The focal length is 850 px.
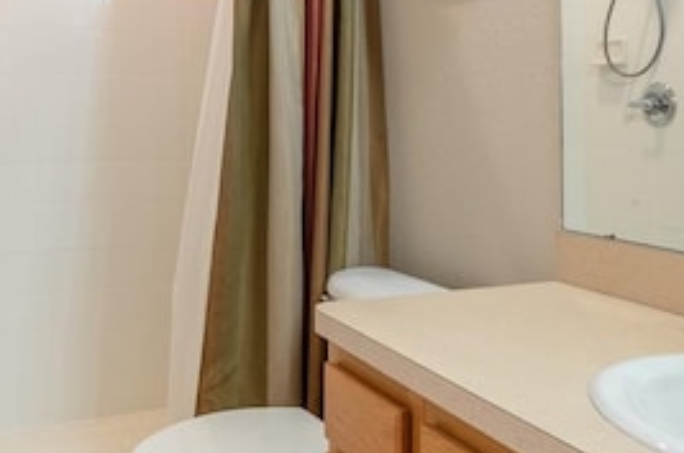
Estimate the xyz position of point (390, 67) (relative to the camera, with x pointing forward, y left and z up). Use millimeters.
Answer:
(2253, -125, 422)

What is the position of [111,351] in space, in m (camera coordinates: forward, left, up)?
(2.95, 0.82, -0.44)

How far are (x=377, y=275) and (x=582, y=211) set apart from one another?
55 centimetres

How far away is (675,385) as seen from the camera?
110 cm

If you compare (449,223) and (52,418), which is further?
(52,418)

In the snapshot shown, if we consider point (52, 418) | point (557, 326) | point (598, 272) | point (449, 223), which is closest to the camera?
point (557, 326)

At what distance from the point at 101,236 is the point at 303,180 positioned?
3.59 feet

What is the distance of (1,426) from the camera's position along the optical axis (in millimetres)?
2812

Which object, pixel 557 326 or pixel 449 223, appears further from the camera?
pixel 449 223

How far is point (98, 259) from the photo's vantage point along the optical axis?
2908 millimetres

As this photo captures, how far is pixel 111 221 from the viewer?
9.57ft

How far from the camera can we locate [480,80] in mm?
1917

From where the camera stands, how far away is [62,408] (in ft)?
9.50

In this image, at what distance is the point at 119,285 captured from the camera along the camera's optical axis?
294 cm

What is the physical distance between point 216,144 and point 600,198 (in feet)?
3.27

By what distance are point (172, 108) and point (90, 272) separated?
0.64 metres

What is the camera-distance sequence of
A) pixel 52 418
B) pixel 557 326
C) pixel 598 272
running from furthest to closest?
pixel 52 418 > pixel 598 272 > pixel 557 326

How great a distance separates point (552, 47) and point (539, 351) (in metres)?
0.76

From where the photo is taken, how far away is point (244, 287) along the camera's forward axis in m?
2.13

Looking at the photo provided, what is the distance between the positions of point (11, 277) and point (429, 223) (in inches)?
59.5

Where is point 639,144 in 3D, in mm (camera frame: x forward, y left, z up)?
(1553, -532, 148)

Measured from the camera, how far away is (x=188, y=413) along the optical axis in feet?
7.34

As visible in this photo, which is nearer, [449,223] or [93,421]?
[449,223]
